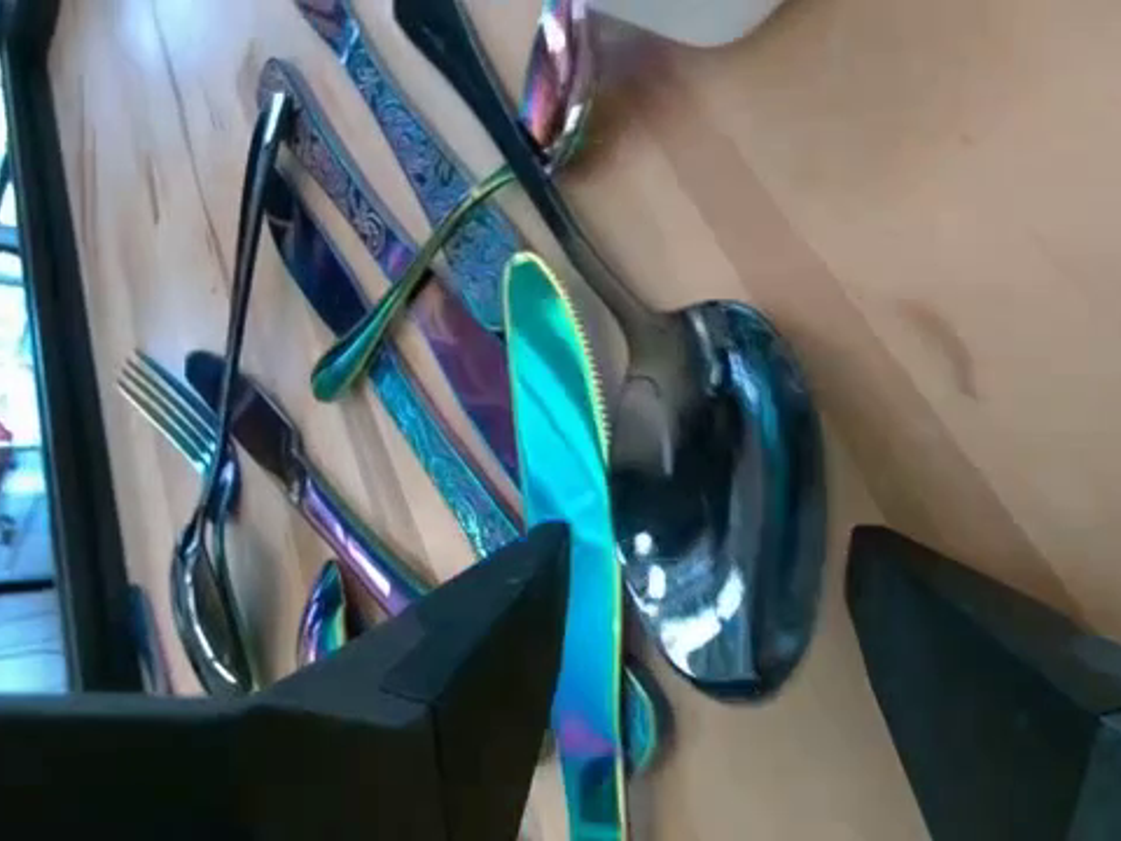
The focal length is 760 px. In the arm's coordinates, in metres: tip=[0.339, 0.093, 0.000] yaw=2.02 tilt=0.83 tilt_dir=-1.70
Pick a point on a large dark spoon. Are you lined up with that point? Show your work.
Large dark spoon: at (708, 526)
Spot straight below the gripper: (717, 559)
Error right in the picture: about 0.006 m
Error up in the picture: about 0.006 m
Picture right, in the arm's axes = (cos(yaw), sin(yaw)) = (cos(2.02), sin(2.02)) = (-0.434, 0.901)
Picture up, in the arm's axes = (-sin(yaw), cos(yaw)) = (-0.901, -0.434)
Move = error right * picture right + error up * picture up = 0.006 * (-0.434, 0.901) + 0.006 * (-0.901, -0.434) = (-0.008, 0.003) m
New position = tip + move = (0.339, 0.093) + (-0.008, 0.003) = (0.331, 0.096) m
Length of the move = sqrt((-0.008)^2 + 0.003^2) = 0.009 m
Lined up (within 0.02 m)? 0.009 < 0.02, so yes
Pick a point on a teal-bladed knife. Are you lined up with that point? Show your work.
Teal-bladed knife: at (559, 468)
Spot straight below the gripper: (717, 559)
Error right in the picture: about -0.034 m
Error up in the picture: about 0.014 m
Picture right, in the arm's axes = (cos(yaw), sin(yaw)) = (cos(2.02), sin(2.02)) = (-0.434, 0.901)
Picture up, in the arm's axes = (-sin(yaw), cos(yaw)) = (-0.901, -0.434)
Move = error right * picture right + error up * picture up = -0.034 * (-0.434, 0.901) + 0.014 * (-0.901, -0.434) = (0.002, -0.037) m
New position = tip + move = (0.339, 0.093) + (0.002, -0.037) = (0.341, 0.056) m
Length of the move = sqrt(0.002^2 + (-0.037)^2) = 0.037 m
Lined up (within 0.02 m)? 0.037 >= 0.02, so no
